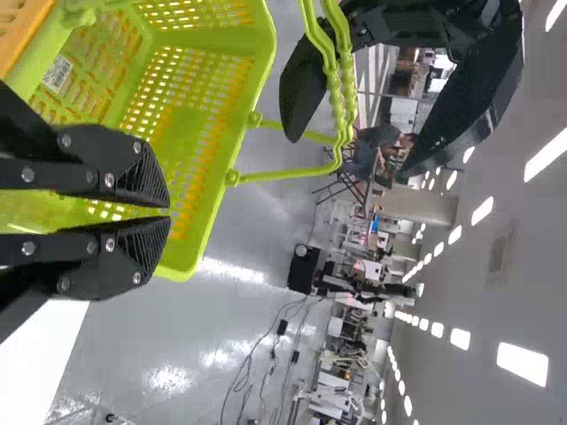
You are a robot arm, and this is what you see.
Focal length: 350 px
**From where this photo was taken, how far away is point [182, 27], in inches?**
18.6 in.

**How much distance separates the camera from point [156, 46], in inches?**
19.6 in.

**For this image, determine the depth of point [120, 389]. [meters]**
1.763 m.

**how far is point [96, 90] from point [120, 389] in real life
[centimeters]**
181.3 cm.

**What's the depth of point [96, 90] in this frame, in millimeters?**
430 mm.

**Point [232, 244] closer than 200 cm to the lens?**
Nope.

